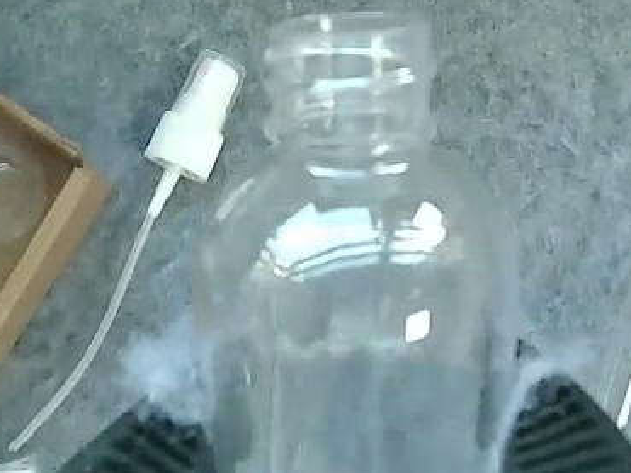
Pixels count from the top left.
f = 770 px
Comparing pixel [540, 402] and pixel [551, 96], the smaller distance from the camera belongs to pixel [540, 402].
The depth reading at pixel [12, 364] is 10.5 inches.
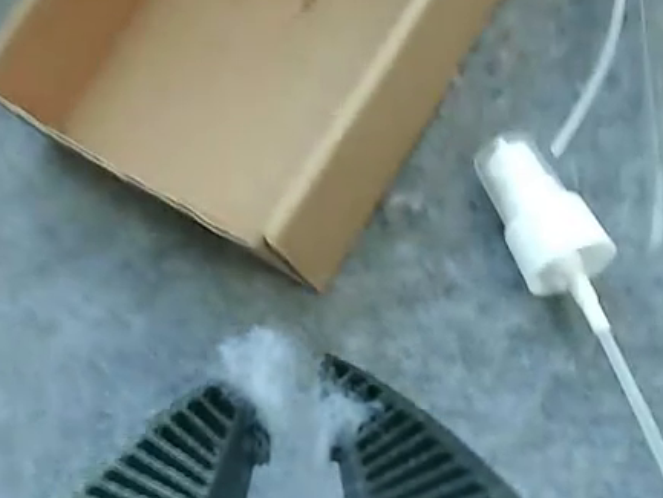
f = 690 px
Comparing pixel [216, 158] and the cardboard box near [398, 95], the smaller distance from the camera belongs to the cardboard box near [398, 95].
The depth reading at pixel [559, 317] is 7.3 inches.
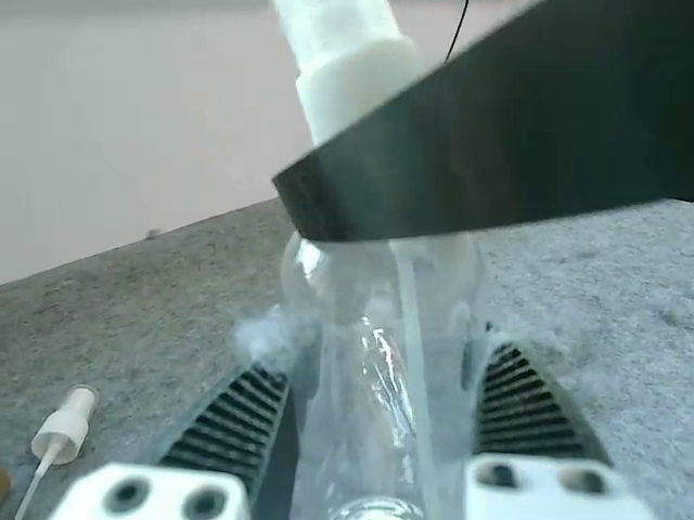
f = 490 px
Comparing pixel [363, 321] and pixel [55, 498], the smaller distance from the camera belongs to pixel [363, 321].
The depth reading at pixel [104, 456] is 10.3 inches.
